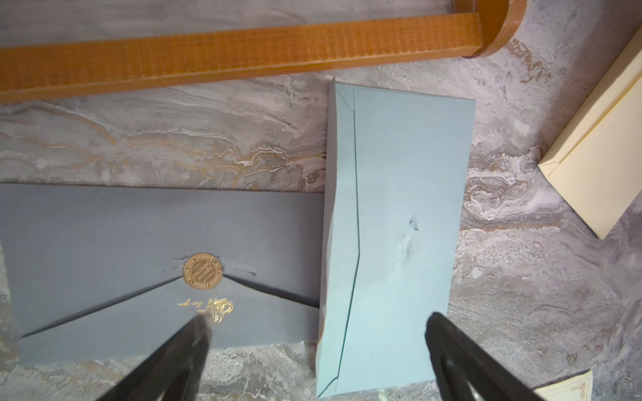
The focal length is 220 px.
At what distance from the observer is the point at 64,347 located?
148 millimetres

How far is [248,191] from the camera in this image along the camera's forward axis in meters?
0.149

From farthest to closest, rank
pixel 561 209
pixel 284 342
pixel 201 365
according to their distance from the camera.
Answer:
pixel 561 209 > pixel 284 342 > pixel 201 365

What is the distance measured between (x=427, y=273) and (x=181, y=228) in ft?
0.616

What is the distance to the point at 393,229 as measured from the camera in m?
0.173

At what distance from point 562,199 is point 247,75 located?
0.268 m

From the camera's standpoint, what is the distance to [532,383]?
232 mm

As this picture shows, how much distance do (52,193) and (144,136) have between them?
61mm

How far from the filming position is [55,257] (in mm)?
139

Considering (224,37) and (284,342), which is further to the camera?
(284,342)

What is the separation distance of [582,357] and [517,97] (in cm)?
27.1

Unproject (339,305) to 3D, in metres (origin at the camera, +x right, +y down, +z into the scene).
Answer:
(0.017, 0.080, 0.177)

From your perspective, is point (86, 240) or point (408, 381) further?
point (408, 381)

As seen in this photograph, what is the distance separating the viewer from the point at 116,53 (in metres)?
0.106

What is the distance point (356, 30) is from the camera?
0.122 metres

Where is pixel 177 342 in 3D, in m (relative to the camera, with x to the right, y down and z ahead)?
(-0.048, 0.047, 0.077)

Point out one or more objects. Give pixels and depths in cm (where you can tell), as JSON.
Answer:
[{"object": "grey envelope", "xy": [139, 243], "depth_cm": 14.5}, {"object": "light blue envelope", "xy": [399, 225], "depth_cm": 17.3}, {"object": "round gold seal", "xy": [203, 270], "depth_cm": 15.4}, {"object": "marble table", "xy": [521, 278], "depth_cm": 20.3}, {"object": "cream envelope", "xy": [598, 155]}, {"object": "wooden shelf", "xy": [243, 55], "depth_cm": 11.4}]

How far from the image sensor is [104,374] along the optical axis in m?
0.157
